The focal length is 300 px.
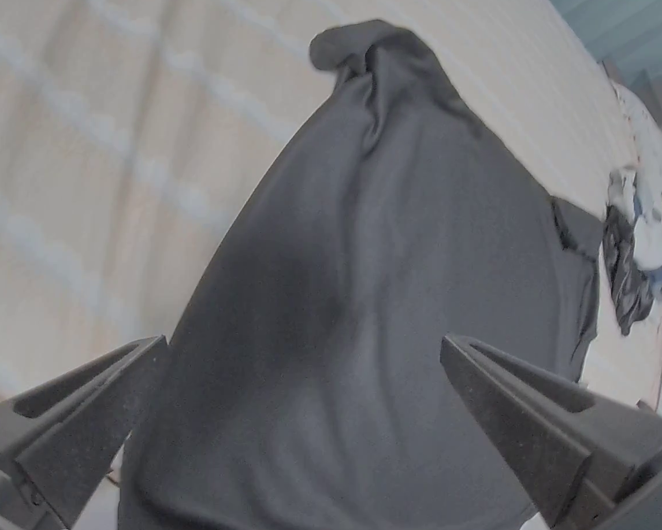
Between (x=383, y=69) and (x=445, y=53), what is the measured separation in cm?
13.8

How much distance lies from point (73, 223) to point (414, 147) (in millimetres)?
251

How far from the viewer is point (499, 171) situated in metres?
0.29

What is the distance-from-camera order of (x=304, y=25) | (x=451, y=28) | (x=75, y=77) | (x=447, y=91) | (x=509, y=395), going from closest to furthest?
(x=509, y=395)
(x=75, y=77)
(x=304, y=25)
(x=447, y=91)
(x=451, y=28)

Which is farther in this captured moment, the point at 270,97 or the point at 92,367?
the point at 270,97

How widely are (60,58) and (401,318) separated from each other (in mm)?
297

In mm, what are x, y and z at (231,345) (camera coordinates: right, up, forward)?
(-53, -46, 161)

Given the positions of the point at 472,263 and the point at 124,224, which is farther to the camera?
the point at 472,263

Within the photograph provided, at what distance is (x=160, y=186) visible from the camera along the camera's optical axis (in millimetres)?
151

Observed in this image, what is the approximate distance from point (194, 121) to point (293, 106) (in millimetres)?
71

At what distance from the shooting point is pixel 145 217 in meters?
0.15

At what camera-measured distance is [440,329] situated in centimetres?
23.9

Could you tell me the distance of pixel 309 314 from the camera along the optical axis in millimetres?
187

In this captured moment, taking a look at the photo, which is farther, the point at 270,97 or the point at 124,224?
the point at 270,97

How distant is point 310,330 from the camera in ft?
0.61

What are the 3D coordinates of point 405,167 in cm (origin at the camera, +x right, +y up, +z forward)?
(6.2, 7.6, 23.0)

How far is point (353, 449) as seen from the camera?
0.20 metres

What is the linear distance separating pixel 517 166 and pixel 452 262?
17.9 centimetres

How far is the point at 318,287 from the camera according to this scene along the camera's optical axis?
0.625 ft

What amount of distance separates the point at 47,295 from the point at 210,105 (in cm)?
15.1

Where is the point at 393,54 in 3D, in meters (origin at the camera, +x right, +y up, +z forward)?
(0.059, 0.180, 0.218)

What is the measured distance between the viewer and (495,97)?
0.32m

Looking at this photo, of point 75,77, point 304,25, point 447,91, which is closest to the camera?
point 75,77
